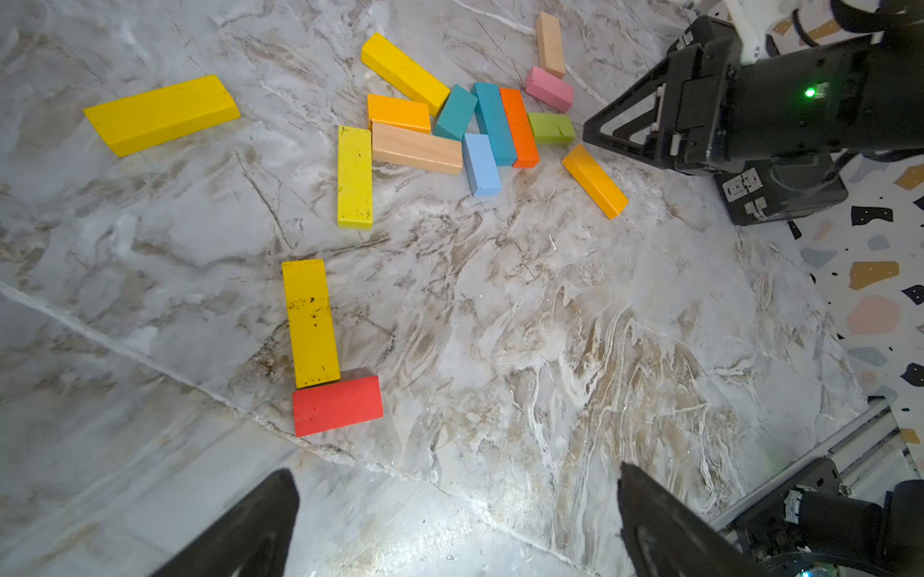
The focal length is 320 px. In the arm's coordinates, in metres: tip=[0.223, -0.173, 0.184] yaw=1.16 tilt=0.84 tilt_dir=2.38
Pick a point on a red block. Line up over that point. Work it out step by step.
Red block: pixel (338, 404)
Where the gripper would land: (376, 439)
Error right in the image: about -0.030 m
Error up in the image: about 0.024 m
Image right, in the arm's axes = (cos(yaw), sin(yaw)) = (cos(1.16), sin(1.16)) = (0.399, 0.917)
Image up, in the arm's axes = (-sin(yaw), cos(yaw)) = (-0.917, 0.399)
Move = error right * image right + error up * image up = -0.030 * (0.399, 0.917) + 0.024 * (-0.917, 0.399) = (-0.034, -0.018) m
Target = tip + move = (0.223, -0.173) + (-0.034, -0.018) = (0.189, -0.191) m
Distance to move = sqrt((-0.034)^2 + (-0.018)^2) = 0.038 m
Lined up to begin with (within 0.02 m)? 0.038 >= 0.02, so no
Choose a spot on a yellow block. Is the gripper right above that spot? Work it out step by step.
Yellow block: pixel (310, 321)
Where the gripper would land: (376, 439)
Error right in the image: about -0.056 m
Error up in the image: about 0.078 m
Image right, in the arm's axes = (cos(yaw), sin(yaw)) = (cos(1.16), sin(1.16)) = (0.399, 0.917)
Image up, in the arm's axes = (-sin(yaw), cos(yaw)) = (-0.917, 0.399)
Move = error right * image right + error up * image up = -0.056 * (0.399, 0.917) + 0.078 * (-0.917, 0.399) = (-0.094, -0.020) m
Target = tip + move = (0.223, -0.173) + (-0.094, -0.020) = (0.129, -0.193) m
Distance to move = sqrt((-0.094)^2 + (-0.020)^2) = 0.096 m
Lined up (within 0.02 m)? 0.096 >= 0.02, so no
